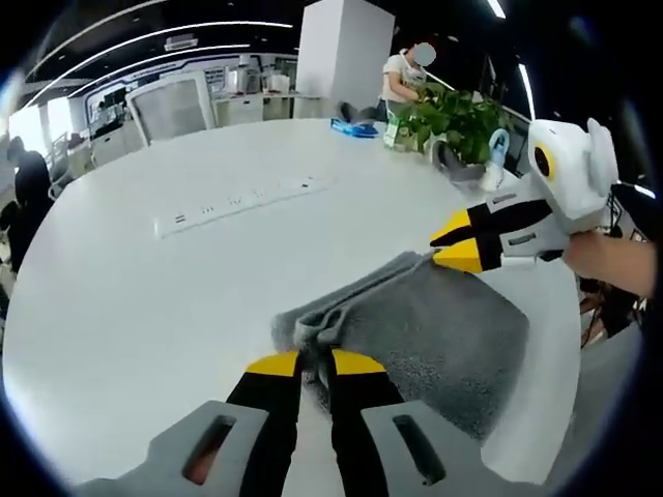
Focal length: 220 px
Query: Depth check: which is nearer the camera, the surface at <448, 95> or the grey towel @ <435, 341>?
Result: The grey towel @ <435, 341>
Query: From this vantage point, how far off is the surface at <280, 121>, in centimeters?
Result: 75.5 centimeters
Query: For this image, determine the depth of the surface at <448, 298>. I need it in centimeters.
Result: 15.3 centimeters
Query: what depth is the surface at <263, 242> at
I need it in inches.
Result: 9.4 inches
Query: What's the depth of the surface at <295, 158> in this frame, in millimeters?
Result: 442 millimeters
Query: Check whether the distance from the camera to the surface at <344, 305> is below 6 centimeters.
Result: Nope
